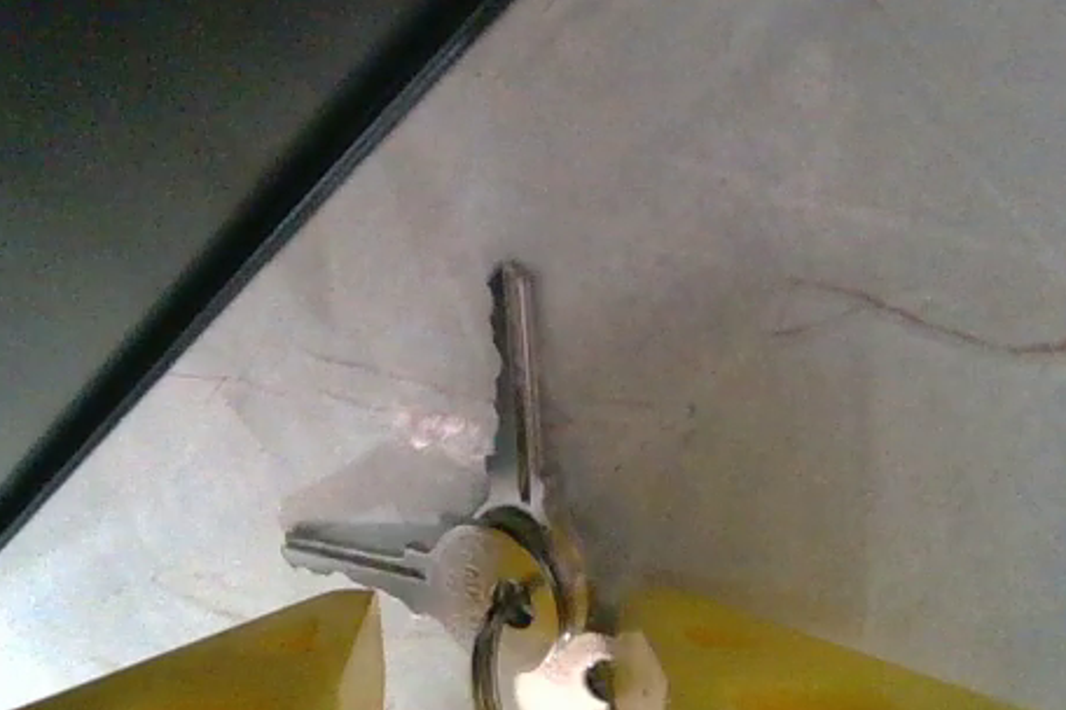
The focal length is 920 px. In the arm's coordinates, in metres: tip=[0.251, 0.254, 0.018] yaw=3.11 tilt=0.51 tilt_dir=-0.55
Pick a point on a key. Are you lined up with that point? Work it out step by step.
Key: at (513, 395)
Where the gripper would land: (515, 613)
Error right in the picture: about -0.002 m
Error up in the picture: about 0.023 m
Picture right, in the arm's axes = (cos(yaw), sin(yaw)) = (cos(3.11), sin(3.11)) = (-1.000, 0.032)
Picture up, in the arm's axes = (-sin(yaw), cos(yaw)) = (-0.032, -1.000)
Move = error right * picture right + error up * picture up = -0.002 * (-1.000, 0.032) + 0.023 * (-0.032, -1.000) = (0.001, -0.023) m
New position = tip + move = (0.251, 0.254) + (0.001, -0.023) = (0.252, 0.231) m
Length of the move = sqrt(0.001^2 + (-0.023)^2) = 0.023 m
Lined up (within 0.02 m)? 0.023 >= 0.02, so no
